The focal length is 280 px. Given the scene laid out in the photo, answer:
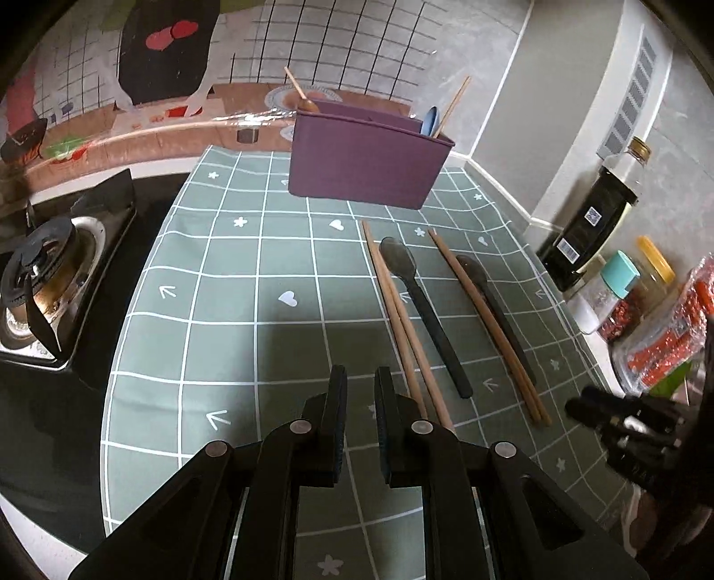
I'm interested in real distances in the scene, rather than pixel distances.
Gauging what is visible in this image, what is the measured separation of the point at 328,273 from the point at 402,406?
159mm

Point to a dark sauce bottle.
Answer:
[594,222]

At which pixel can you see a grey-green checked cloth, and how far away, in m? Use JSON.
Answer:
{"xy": [267, 312], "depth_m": 0.195}

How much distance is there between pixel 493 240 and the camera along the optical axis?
0.35 meters

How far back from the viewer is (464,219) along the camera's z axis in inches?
14.40

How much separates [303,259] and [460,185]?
32.5cm

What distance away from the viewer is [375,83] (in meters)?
0.32

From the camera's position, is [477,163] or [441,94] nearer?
[441,94]

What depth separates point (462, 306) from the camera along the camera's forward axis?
9.78 inches

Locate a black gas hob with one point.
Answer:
(57, 276)

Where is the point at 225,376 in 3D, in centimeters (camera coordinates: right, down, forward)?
(-8.4, 4.7, 15.5)

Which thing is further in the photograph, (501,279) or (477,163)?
(477,163)

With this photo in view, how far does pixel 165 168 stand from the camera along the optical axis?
0.958 ft

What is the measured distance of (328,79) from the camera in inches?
11.85

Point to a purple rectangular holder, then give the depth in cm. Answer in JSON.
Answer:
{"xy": [366, 165], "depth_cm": 28.6}

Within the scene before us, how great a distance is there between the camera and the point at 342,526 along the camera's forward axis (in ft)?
0.37

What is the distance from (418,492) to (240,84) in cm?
49.3

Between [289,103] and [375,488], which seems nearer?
[375,488]

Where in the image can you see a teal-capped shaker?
(606,290)

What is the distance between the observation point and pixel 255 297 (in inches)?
7.87

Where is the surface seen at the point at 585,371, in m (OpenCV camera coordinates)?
(0.262, 0.081, 0.227)

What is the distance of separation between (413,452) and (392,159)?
297 mm
